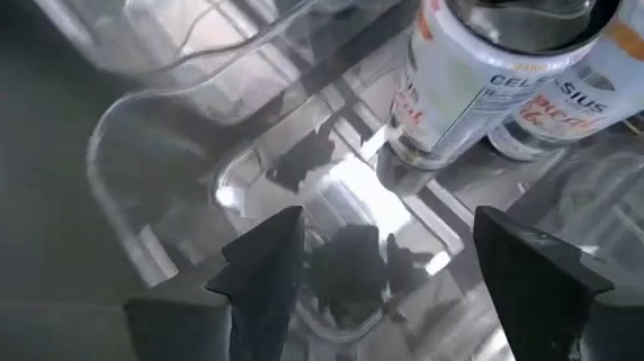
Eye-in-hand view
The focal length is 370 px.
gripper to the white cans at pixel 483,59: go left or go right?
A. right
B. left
A
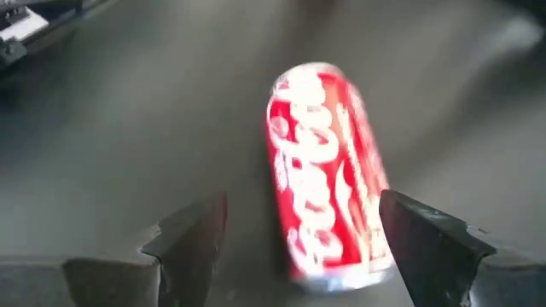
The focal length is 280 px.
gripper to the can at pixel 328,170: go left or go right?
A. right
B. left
A
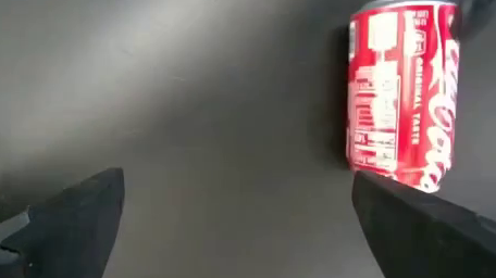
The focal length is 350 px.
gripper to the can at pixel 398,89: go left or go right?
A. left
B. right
B
